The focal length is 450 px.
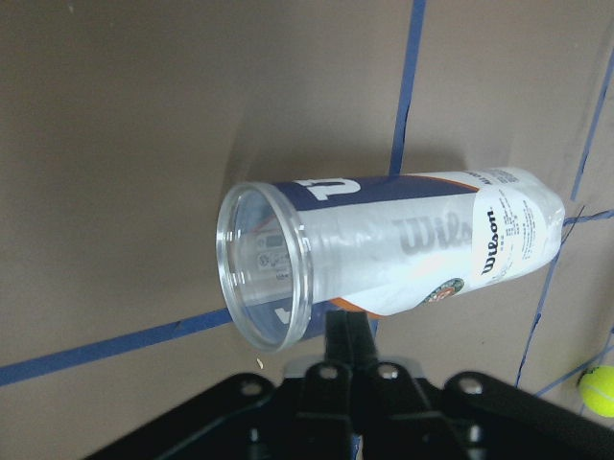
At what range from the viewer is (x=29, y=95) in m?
0.16

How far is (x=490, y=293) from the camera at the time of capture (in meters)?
0.41

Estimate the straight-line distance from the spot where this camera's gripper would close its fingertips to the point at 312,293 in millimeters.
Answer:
24

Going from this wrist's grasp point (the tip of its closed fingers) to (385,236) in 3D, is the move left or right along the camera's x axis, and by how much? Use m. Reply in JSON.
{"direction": "right", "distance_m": 0.019}

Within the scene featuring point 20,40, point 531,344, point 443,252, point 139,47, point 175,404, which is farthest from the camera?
point 531,344

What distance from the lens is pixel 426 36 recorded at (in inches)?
10.18

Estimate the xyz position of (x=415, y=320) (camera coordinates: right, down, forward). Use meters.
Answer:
(0.079, 0.073, 0.353)

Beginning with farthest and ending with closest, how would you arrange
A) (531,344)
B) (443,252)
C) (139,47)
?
(531,344) → (443,252) → (139,47)

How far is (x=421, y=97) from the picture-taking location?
0.27 metres

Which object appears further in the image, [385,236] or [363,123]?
[363,123]

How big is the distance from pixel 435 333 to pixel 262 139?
0.24m

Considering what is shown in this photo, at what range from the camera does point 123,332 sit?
8.52 inches

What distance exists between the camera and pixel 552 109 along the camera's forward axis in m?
0.36

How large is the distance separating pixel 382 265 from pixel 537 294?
337mm

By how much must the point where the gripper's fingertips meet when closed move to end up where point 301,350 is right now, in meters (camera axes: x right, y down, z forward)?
(-0.020, 0.041, 0.133)

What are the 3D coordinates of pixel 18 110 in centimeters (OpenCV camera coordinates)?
(-10.8, -4.3, 16.3)

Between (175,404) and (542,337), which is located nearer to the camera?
(175,404)

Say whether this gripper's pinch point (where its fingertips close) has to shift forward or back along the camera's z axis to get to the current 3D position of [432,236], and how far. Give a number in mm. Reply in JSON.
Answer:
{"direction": "forward", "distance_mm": 53}

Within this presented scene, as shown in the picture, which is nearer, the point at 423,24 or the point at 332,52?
the point at 332,52

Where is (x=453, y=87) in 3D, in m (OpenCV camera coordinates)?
(0.088, -0.090, 0.286)

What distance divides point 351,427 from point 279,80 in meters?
0.17

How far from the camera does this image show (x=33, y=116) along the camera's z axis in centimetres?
16.6

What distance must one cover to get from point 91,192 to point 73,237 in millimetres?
21

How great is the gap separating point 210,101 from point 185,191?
1.69 inches

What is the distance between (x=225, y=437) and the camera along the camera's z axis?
0.10 meters

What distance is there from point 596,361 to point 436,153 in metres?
0.54

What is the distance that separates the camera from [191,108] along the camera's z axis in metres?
0.20
